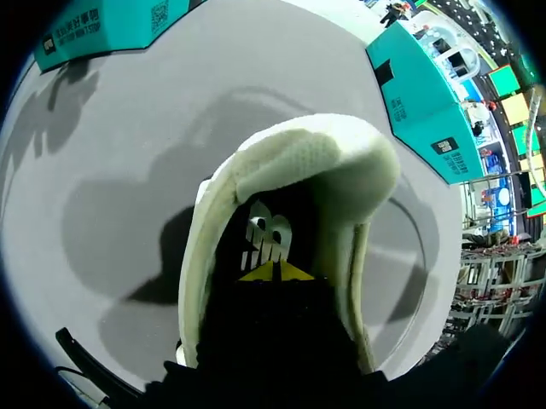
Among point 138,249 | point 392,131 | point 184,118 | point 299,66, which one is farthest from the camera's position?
point 392,131

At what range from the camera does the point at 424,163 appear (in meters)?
0.294

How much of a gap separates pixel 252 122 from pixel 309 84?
0.347 ft

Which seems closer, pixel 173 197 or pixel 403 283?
pixel 173 197

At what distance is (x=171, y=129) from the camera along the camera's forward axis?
0.134 metres

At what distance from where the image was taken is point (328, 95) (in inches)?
8.23

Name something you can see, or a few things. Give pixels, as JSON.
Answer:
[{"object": "dark insole", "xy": [257, 223]}]

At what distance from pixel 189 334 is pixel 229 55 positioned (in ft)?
0.852

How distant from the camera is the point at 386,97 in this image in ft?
0.861

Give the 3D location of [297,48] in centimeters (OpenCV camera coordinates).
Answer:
(3.1, -22.9, 21.1)

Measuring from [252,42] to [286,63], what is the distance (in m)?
0.062

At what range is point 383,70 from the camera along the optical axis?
0.864ft

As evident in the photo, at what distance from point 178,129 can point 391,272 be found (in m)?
0.307

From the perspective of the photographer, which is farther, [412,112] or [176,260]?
[412,112]

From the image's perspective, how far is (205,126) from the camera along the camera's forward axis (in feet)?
0.479

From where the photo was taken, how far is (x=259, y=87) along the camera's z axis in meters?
0.174

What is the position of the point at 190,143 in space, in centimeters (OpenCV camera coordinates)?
(-7.5, -4.6, 13.9)

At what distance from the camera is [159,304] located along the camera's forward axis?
107mm
